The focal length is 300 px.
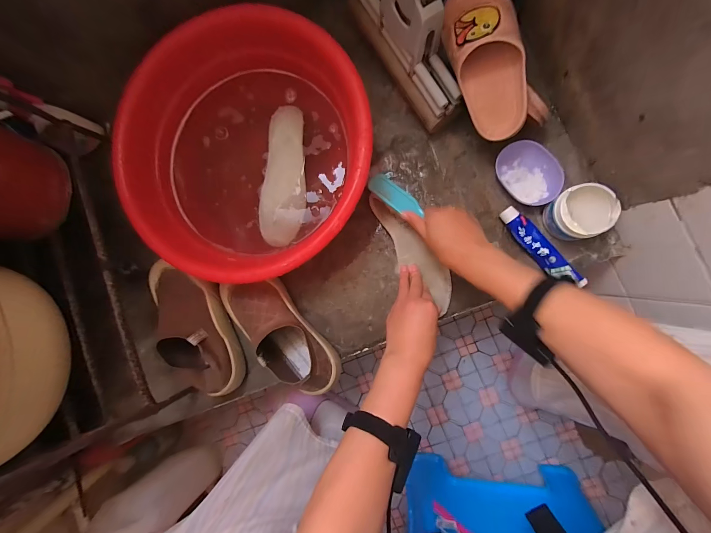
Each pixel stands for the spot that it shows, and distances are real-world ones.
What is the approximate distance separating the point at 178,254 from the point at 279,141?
24.8cm

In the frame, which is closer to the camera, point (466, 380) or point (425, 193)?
point (425, 193)

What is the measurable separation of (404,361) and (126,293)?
58.0cm

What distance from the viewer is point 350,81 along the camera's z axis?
1.381 ft

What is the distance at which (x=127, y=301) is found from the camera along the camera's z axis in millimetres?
612

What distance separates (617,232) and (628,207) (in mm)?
55

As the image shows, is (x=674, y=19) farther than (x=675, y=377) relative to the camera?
Yes

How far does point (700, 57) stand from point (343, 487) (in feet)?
1.758

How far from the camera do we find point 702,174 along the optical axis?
32.4cm

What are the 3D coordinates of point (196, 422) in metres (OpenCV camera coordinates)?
(-0.380, 0.374, 0.718)

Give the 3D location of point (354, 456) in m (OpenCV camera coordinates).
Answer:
(-0.001, 0.195, 0.308)

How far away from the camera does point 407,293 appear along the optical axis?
469mm

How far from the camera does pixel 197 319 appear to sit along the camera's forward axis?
1.671 ft

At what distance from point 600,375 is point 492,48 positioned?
410 mm

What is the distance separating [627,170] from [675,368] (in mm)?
317

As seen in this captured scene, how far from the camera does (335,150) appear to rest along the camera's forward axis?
19.89 inches

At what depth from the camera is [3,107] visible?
478mm

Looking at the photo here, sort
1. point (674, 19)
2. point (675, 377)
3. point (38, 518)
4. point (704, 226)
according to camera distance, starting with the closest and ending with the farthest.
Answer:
point (675, 377) < point (674, 19) < point (704, 226) < point (38, 518)

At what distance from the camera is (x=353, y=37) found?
1.786 ft

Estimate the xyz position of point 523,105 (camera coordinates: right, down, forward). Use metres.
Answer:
(0.234, -0.224, 0.417)

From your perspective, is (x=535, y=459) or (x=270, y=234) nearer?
(x=270, y=234)

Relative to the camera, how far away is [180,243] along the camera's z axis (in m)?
0.485

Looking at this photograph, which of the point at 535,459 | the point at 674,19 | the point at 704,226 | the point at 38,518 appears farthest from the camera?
the point at 535,459
